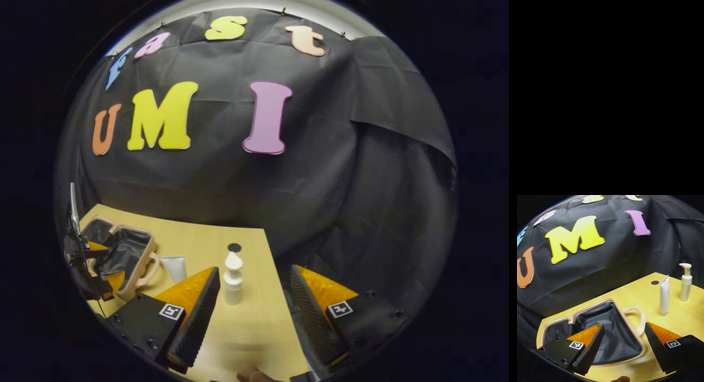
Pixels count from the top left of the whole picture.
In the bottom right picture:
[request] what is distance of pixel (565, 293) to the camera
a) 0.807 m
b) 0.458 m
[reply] b
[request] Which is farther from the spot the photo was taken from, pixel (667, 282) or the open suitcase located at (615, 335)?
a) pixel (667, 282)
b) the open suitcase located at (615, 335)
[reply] b
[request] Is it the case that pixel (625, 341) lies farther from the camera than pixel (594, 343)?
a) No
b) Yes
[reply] b
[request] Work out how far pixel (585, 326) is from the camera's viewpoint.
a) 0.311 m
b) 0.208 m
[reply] a
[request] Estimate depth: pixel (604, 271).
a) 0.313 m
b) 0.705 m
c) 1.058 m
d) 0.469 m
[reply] d
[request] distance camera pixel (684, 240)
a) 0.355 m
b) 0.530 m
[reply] a
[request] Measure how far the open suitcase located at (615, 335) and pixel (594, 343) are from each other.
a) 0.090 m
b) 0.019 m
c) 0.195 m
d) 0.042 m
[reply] c
